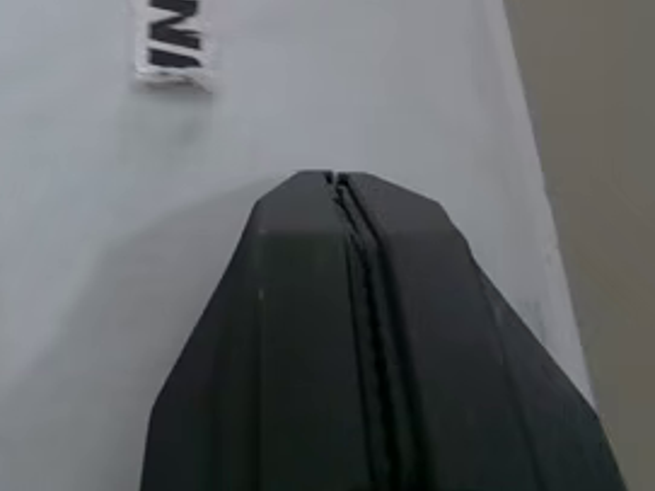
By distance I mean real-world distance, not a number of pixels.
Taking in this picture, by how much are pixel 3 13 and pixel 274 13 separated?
1.19 inches

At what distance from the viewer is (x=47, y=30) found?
0.331 feet

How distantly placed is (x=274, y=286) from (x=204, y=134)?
36 millimetres

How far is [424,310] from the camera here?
6.9 centimetres

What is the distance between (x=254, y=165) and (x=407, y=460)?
0.153 feet

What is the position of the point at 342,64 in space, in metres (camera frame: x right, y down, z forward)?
(0.002, -0.021, 0.108)

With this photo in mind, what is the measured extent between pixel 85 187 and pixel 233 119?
0.017 metres

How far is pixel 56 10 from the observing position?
10.2 cm

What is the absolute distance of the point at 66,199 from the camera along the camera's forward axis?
95 millimetres

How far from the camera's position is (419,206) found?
8.2cm

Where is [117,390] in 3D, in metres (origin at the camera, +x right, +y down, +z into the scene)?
(-0.019, 0.013, 0.088)

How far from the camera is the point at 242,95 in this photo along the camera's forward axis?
0.337 ft

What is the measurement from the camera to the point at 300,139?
0.103 metres

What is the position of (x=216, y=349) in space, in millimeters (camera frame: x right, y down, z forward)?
(-8, 7, 68)

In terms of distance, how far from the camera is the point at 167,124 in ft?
0.326

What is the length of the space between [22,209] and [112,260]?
1.1cm

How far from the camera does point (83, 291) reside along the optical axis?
0.300 feet

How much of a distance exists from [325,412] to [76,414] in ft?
0.112
